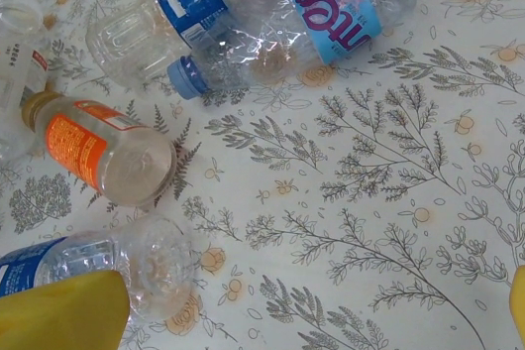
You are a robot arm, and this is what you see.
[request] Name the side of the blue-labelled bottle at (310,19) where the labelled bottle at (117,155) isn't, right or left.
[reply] right
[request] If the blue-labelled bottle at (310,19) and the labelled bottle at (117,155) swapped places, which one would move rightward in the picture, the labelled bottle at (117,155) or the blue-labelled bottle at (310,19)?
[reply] the labelled bottle
